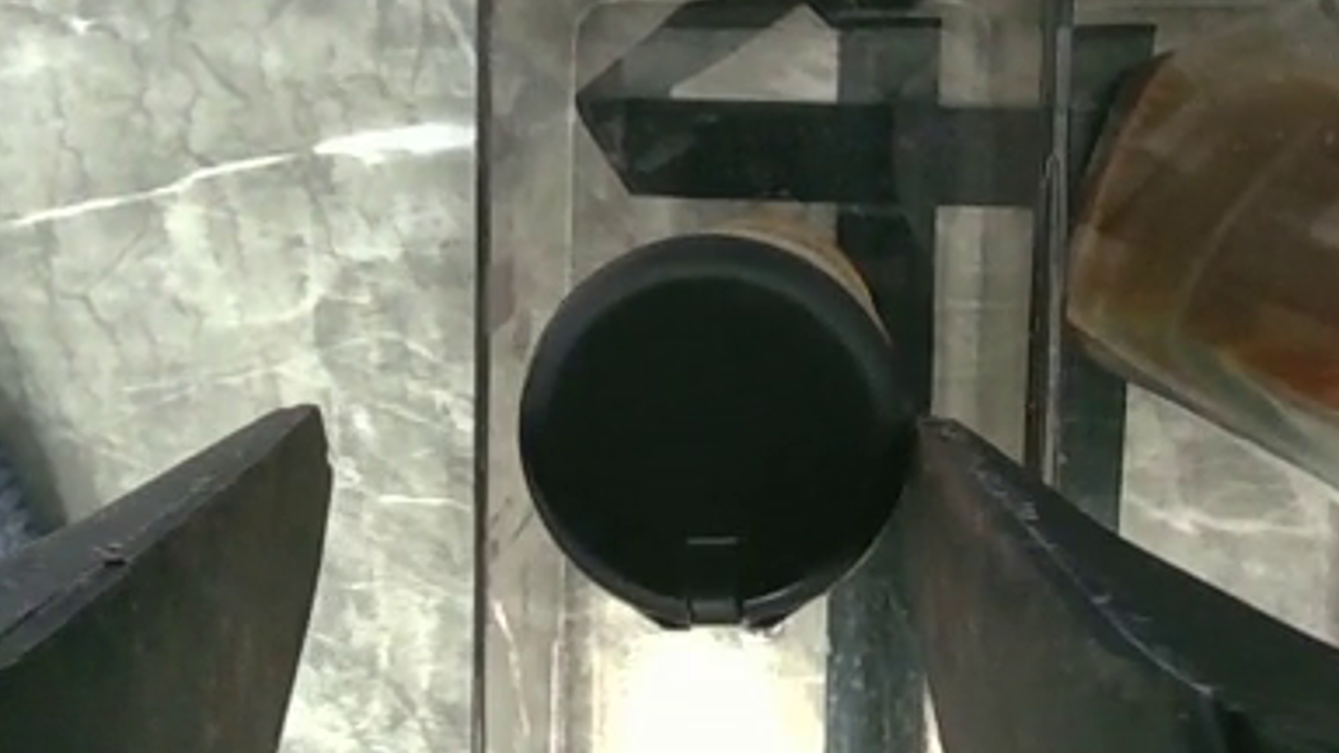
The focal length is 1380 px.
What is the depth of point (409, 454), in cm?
25.7
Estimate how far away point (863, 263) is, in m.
0.24
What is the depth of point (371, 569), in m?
0.26
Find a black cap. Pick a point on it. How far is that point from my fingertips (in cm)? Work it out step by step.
Where the fingertips would meet: at (609, 453), depth ≈ 14.9 cm
Black cap: at (720, 413), depth ≈ 13.9 cm
Ahead = object depth − fingertip depth = 13.9 − 14.9 = -1.0 cm
Right of the fingertips ≈ 1.2 cm
Down from the fingertips ≈ -0.5 cm
Total distance = √(ahead² + right² + down²) = √((-1.0)² + 1.2² + (-0.5)²) = 1.6 cm
